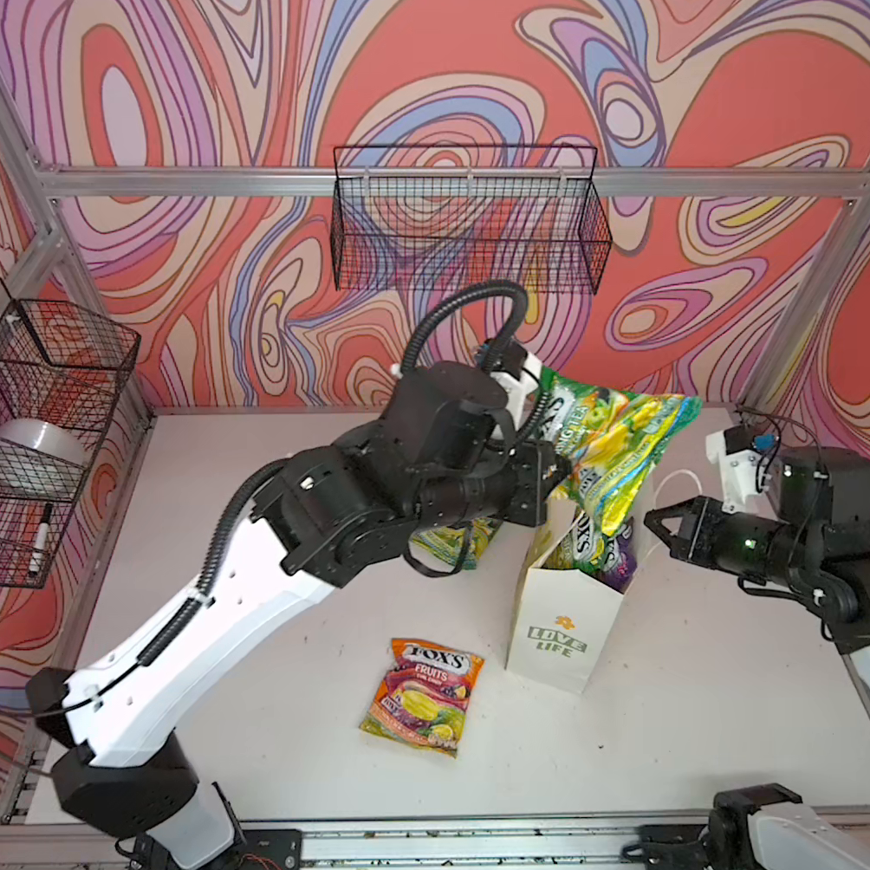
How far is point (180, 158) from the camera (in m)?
0.917
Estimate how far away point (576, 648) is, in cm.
79.7
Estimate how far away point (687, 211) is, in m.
0.994
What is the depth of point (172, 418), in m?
1.252
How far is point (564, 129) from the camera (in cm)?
90.3
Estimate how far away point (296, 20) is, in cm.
79.8
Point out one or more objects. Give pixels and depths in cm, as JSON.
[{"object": "orange fruits candy bag", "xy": [423, 691], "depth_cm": 84.8}, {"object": "silver tape roll", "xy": [47, 436], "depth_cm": 75.0}]
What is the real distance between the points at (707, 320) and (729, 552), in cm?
68.0
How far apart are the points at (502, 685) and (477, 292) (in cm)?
65.9
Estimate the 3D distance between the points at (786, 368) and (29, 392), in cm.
122.7
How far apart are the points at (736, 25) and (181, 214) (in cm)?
80.4
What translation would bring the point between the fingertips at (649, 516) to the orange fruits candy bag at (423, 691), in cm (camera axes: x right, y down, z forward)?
-25.3, 24.4, 13.4
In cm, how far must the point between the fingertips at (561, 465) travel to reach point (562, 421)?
4.4
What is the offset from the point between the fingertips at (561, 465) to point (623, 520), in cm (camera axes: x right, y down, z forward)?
3.6, 4.6, -6.8
